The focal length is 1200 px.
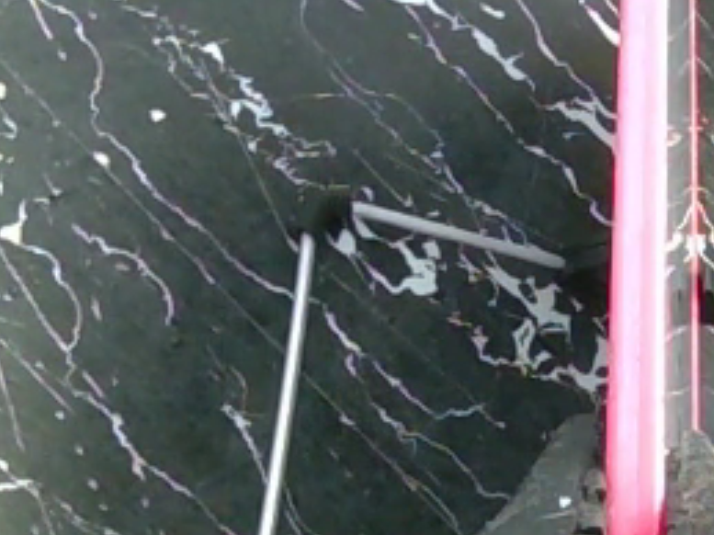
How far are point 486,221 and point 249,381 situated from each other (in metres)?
0.12

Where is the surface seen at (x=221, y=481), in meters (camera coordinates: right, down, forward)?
(-0.038, 0.064, 0.372)

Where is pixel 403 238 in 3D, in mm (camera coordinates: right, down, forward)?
(19, -10, 440)

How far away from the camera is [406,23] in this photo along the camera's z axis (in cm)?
49.1

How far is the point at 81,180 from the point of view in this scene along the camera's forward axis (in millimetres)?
397

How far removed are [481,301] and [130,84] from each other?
0.14 metres

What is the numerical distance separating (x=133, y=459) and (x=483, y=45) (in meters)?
0.23

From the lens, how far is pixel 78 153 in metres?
0.40

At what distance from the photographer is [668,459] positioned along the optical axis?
118 mm

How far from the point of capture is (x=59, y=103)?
406 mm

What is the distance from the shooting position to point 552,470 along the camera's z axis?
119 millimetres

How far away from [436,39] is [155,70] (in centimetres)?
12.1

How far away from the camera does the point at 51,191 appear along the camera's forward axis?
15.42 inches

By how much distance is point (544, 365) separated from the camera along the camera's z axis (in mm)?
442

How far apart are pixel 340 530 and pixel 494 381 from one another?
84 millimetres

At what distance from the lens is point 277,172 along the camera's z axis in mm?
431

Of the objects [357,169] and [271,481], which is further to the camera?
[357,169]

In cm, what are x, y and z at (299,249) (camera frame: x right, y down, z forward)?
(-1.7, -0.6, 41.8)
